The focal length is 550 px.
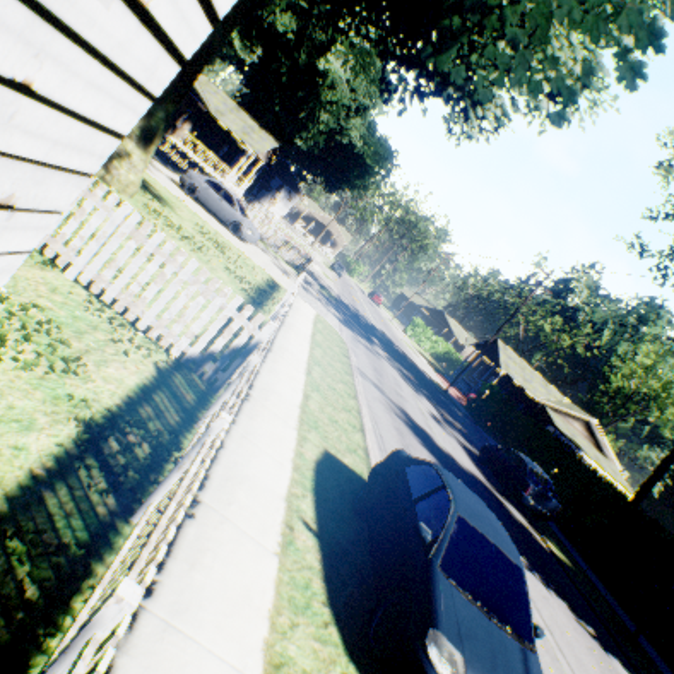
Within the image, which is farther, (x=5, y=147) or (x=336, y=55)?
(x=336, y=55)

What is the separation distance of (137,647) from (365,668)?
2648mm

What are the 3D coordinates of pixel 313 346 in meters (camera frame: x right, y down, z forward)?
(-0.72, 0.26, 18.29)

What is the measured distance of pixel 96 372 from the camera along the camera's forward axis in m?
7.03

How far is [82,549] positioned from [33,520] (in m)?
0.44

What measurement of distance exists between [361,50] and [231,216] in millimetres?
32742

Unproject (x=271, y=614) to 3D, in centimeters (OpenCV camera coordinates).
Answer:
(-61, 262, 538)

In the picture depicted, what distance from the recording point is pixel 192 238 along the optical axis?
62.7ft

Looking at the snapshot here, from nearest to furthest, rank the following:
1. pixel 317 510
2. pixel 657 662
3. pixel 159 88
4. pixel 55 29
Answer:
1. pixel 55 29
2. pixel 159 88
3. pixel 317 510
4. pixel 657 662

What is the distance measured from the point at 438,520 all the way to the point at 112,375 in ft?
15.0

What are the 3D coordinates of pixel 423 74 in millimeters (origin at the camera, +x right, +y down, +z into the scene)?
(2473, -7475, 15037)

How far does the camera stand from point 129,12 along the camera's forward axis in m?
1.88

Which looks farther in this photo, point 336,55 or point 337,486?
point 336,55

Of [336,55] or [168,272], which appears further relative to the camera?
[336,55]

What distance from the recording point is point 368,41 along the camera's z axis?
74.5ft

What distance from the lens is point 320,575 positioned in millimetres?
6597

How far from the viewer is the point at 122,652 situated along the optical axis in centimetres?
394

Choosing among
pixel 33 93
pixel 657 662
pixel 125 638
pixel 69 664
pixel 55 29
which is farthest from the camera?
pixel 657 662

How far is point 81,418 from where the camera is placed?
19.6 ft

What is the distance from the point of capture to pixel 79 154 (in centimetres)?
235

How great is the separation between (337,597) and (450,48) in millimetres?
10816

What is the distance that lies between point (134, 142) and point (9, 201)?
53.8ft

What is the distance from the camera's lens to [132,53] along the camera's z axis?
6.88 feet
